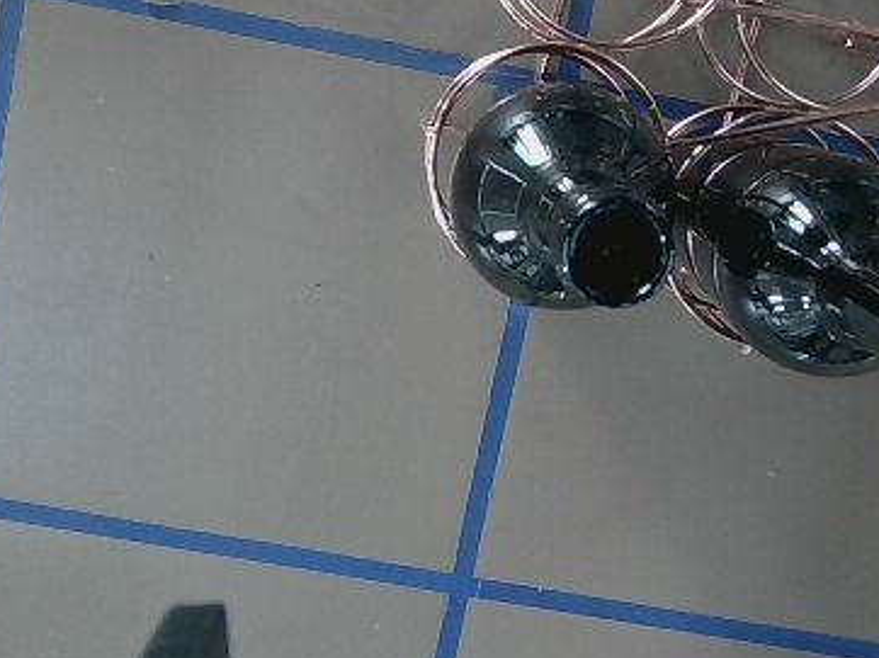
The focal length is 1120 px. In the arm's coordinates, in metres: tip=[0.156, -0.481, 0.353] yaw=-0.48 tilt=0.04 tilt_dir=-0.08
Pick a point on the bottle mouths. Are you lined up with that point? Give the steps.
Bottle mouths: at (620, 256)
Where the gripper would land: (479, 276)
Offset right in the image: about 0.024 m
Offset up in the image: about 0.040 m
Image right, in the arm's axes = (cos(yaw), sin(yaw)) = (cos(-0.48), sin(-0.48)) = (0.887, -0.462)
Image up, in the arm's axes = (-sin(yaw), cos(yaw)) = (0.462, 0.887)
Move = offset right * image right + offset up * image up = 0.024 * (0.887, -0.462) + 0.040 * (0.462, 0.887) = (0.040, 0.024) m
Goal = tip + move = (0.156, -0.481) + (0.040, 0.024) = (0.196, -0.457) m
Length of the move = sqrt(0.040^2 + 0.024^2) = 0.047 m
Lined up (within 0.02 m)? 0.047 >= 0.02, so no
